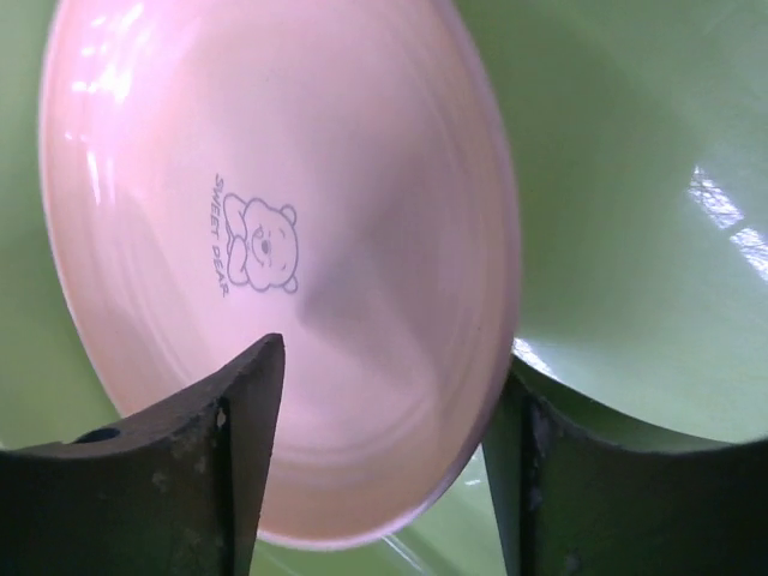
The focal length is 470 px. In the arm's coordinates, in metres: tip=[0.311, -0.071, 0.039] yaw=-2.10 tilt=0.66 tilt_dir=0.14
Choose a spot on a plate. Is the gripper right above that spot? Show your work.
Plate: at (262, 167)
Where the gripper would land: (374, 346)
Error right in the image ≈ -0.036 m
Error up in the image ≈ 0.054 m
Image right, in the arm's axes = (cos(yaw), sin(yaw)) = (cos(-2.10), sin(-2.10)) = (-0.505, -0.863)
Image up, in the arm's axes = (-sin(yaw), cos(yaw)) = (0.863, -0.505)
Move = error right * image right + error up * image up = -0.036 * (-0.505, -0.863) + 0.054 * (0.863, -0.505) = (0.065, 0.004) m
Target = tip + move = (0.311, -0.071) + (0.065, 0.004) = (0.376, -0.067) m
Length of the move = sqrt(0.065^2 + 0.004^2) = 0.065 m
Lined up (within 0.02 m)? 0.065 >= 0.02, so no
